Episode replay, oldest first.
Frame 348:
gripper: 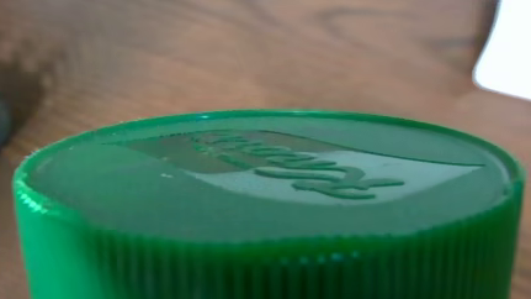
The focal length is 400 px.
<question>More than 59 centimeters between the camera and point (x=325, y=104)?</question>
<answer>no</answer>
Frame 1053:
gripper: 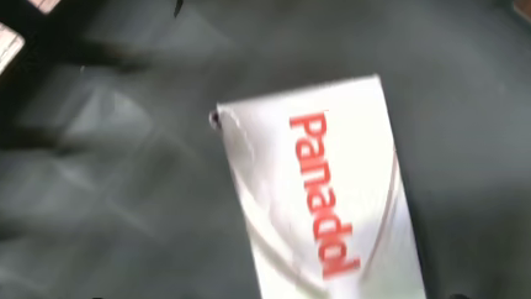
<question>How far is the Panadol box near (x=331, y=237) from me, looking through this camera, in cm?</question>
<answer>approx. 13 centimeters</answer>
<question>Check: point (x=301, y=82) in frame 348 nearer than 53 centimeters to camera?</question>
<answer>yes</answer>
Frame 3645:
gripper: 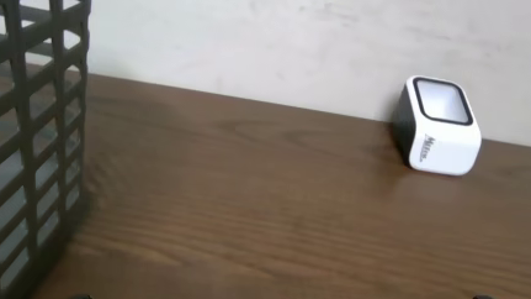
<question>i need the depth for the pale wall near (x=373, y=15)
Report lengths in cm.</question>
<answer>approx. 55 centimeters</answer>
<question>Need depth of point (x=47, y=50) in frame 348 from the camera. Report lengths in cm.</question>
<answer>approx. 38 centimeters</answer>
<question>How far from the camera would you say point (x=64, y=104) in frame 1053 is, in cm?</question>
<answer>approx. 14 centimeters</answer>
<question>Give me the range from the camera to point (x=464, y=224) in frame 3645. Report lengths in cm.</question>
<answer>approx. 42 centimeters</answer>
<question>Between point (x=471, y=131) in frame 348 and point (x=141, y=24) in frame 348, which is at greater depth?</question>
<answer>point (x=141, y=24) in frame 348</answer>
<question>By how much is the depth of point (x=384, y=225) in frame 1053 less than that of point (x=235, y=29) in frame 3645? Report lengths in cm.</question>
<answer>43 centimeters</answer>
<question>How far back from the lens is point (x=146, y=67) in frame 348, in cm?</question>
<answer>approx. 36 centimeters</answer>
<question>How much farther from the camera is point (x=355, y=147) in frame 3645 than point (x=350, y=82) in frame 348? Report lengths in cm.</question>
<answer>18 centimeters</answer>
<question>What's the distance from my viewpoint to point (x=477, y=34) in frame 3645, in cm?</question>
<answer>approx. 55 centimeters</answer>
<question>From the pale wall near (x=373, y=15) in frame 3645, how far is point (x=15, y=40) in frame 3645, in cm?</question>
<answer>approx. 47 centimeters</answer>
